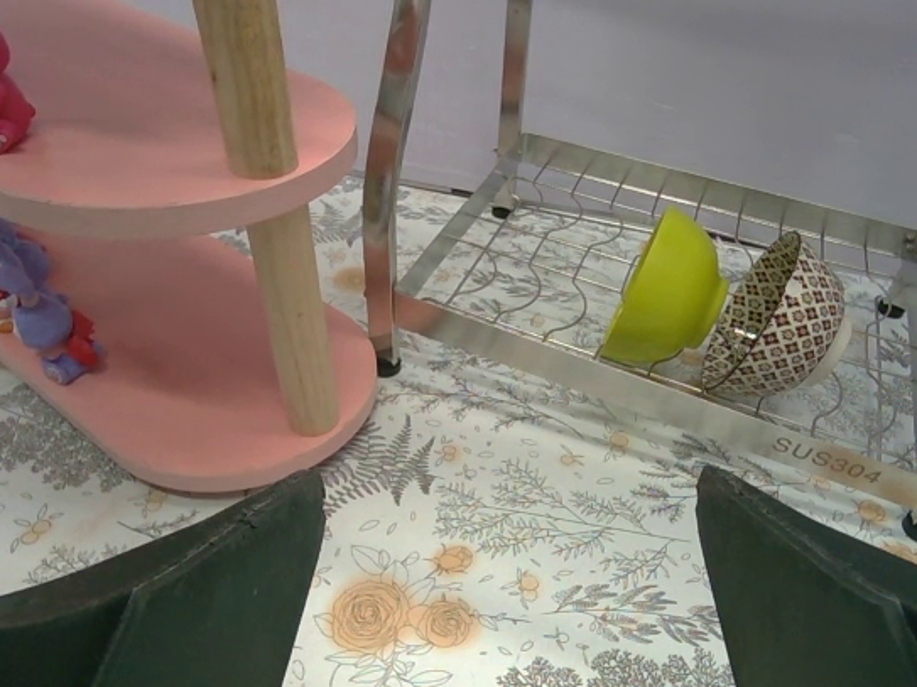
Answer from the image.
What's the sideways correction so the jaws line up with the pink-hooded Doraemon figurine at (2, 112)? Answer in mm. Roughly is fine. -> Left: 217 millimetres
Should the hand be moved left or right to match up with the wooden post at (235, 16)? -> Left
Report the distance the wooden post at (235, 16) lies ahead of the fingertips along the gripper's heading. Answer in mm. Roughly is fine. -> 180 millimetres
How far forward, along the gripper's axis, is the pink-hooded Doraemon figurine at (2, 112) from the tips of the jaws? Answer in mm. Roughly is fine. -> 190 millimetres
